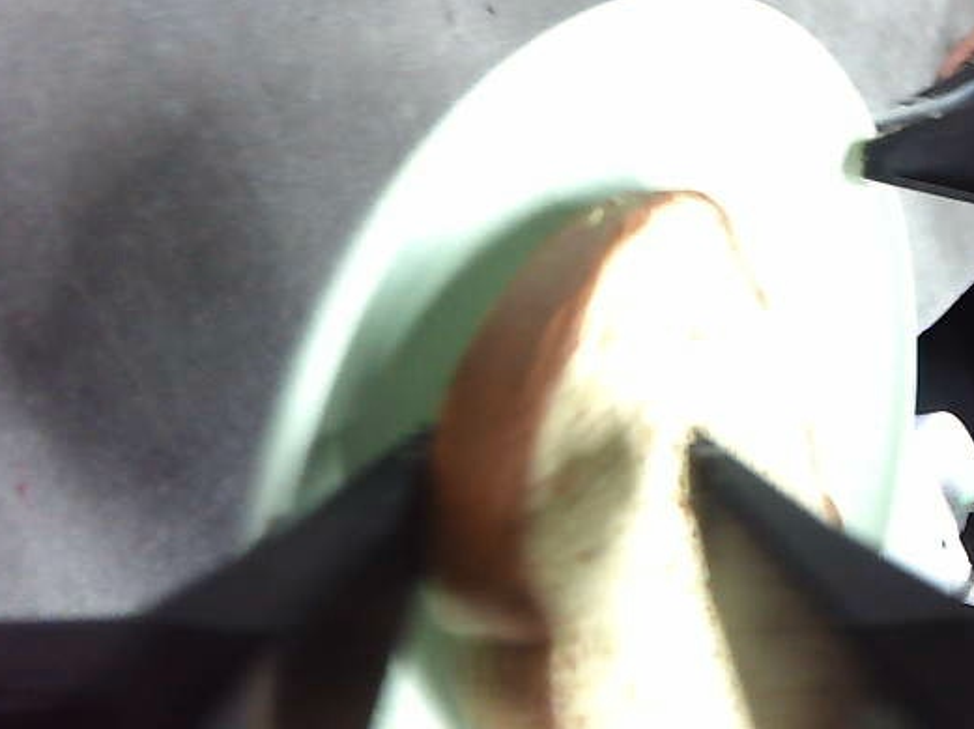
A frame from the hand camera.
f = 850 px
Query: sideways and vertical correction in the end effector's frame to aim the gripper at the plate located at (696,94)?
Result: You'd move 1.1in right and 1.8in up.
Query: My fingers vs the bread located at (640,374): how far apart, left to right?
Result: Probably 0.5in right.
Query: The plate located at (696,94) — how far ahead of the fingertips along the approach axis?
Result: It's 2.4in.
